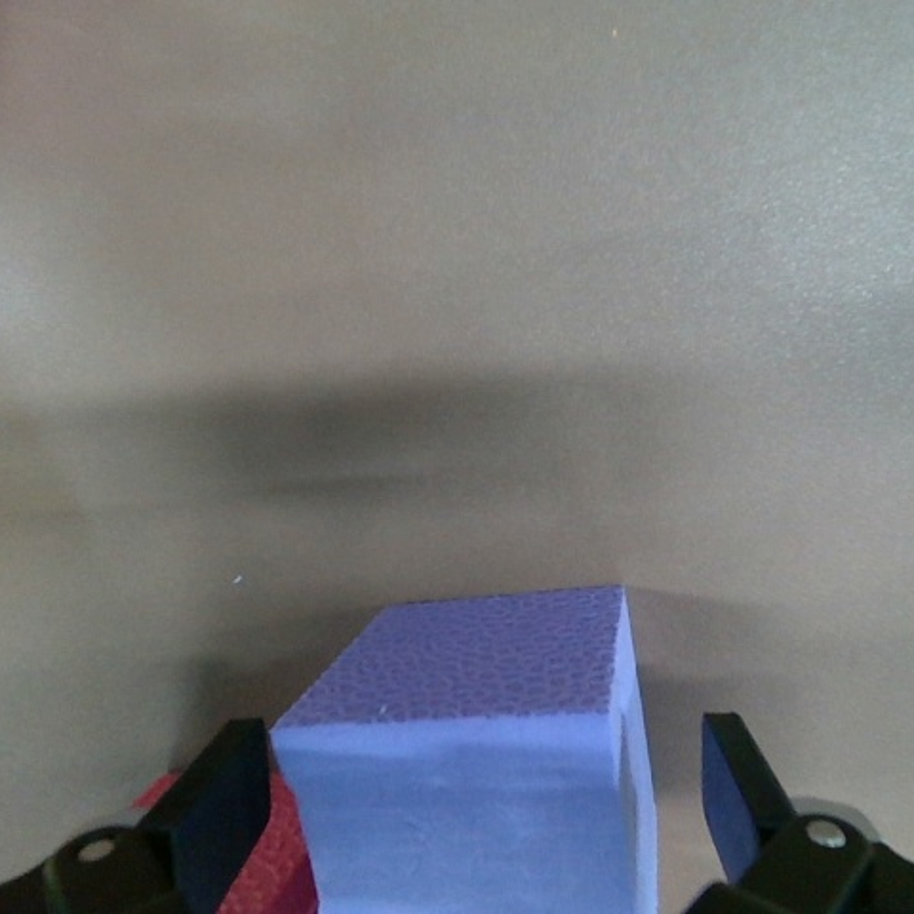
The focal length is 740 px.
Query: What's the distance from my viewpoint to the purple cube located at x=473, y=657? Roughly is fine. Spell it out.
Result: Six inches.
